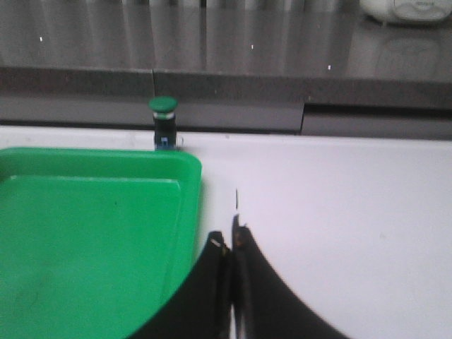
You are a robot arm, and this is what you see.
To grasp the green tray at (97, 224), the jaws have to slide left.
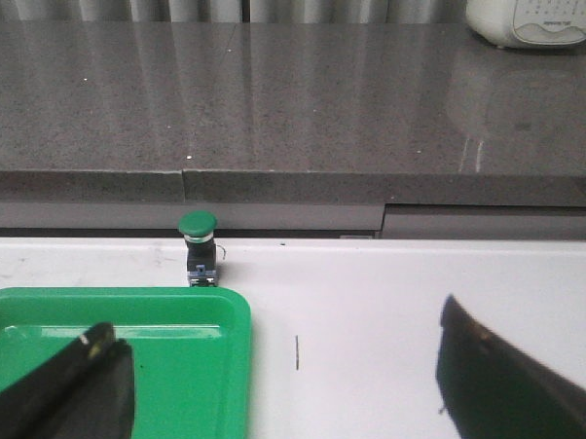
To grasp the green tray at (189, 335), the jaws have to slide left.
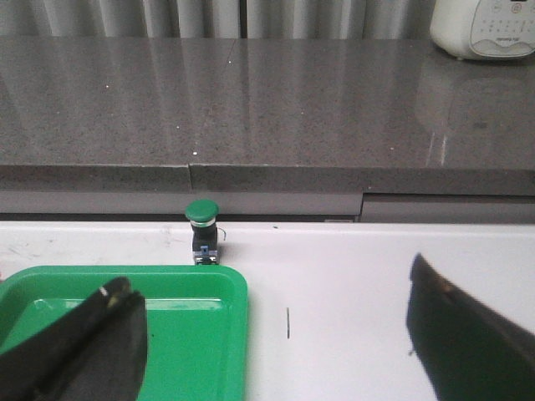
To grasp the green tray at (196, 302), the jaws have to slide left.
